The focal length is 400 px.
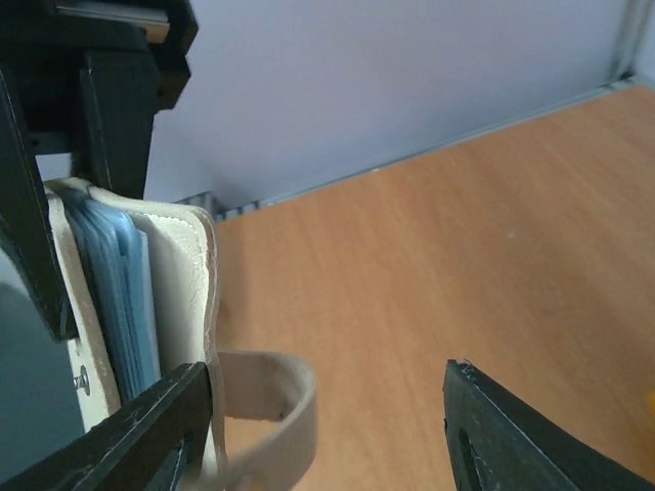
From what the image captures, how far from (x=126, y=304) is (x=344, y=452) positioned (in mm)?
337

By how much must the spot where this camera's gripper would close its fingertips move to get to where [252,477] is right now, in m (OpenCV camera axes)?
(-0.018, 0.022, -0.001)

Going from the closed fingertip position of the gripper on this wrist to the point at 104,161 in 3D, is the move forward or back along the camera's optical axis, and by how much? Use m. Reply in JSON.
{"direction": "forward", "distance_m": 0.018}

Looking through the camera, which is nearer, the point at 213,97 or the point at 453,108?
the point at 213,97

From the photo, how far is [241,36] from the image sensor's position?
546 millimetres

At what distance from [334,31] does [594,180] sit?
1.308 feet

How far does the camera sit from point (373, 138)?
2.271ft

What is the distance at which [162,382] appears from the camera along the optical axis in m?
0.081

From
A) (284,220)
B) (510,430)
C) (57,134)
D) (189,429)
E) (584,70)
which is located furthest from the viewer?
(584,70)

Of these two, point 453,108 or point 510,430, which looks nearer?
point 510,430

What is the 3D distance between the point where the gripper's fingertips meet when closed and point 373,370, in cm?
34.1

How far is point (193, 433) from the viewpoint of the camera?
8.6cm

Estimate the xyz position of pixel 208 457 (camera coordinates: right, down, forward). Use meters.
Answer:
(-0.026, 0.049, 0.090)

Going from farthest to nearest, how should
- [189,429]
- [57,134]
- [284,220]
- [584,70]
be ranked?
[584,70] > [284,220] > [57,134] > [189,429]

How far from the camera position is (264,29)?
54.4cm

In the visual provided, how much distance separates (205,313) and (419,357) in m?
0.365

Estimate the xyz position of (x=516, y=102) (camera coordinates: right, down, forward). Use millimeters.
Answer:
(330, -241, 688)

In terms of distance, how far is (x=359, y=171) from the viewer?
26.82 inches

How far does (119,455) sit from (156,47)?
0.439ft

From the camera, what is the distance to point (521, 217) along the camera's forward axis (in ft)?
1.636

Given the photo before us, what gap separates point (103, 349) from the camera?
0.316ft

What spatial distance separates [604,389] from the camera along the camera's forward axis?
1.150 feet

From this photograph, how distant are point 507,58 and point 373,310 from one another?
18.38 inches

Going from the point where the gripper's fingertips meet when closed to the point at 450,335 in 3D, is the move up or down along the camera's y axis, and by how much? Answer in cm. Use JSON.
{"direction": "down", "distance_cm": 6.3}

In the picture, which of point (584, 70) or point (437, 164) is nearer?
point (437, 164)

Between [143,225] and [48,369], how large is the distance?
0.564 m

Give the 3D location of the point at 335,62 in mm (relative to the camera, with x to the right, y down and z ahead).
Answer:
(16, -265, 592)
